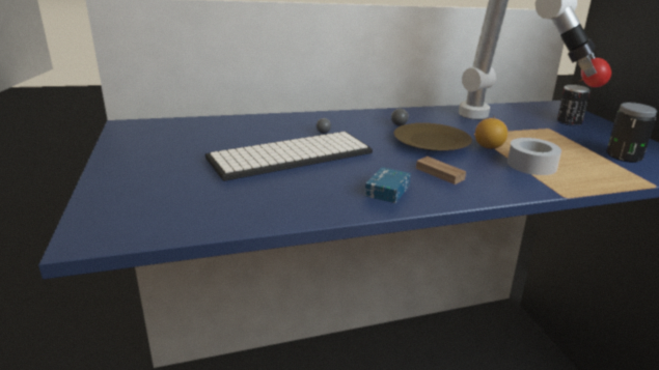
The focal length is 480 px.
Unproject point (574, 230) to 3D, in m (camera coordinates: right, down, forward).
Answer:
(0.898, 0.168, 1.691)

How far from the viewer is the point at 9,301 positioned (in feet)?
6.97

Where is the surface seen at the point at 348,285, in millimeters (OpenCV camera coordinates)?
(73, 384, 1852)

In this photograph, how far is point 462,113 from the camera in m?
1.43

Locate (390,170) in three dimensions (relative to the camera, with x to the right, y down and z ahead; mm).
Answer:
(128, -31, 997)

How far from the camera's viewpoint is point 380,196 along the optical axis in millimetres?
938

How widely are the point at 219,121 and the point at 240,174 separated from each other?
14.61 inches

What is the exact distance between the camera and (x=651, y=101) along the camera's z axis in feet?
4.34

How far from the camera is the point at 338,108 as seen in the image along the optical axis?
60.15 inches

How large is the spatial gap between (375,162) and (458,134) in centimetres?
29.3

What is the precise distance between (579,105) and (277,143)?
890mm

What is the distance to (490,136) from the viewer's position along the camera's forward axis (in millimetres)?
1154

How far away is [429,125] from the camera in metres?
1.31

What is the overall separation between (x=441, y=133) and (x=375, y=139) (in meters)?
0.19

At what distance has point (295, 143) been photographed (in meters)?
1.16

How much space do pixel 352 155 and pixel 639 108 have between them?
714 millimetres

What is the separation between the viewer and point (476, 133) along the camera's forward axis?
118.3 cm

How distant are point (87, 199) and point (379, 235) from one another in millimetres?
1071
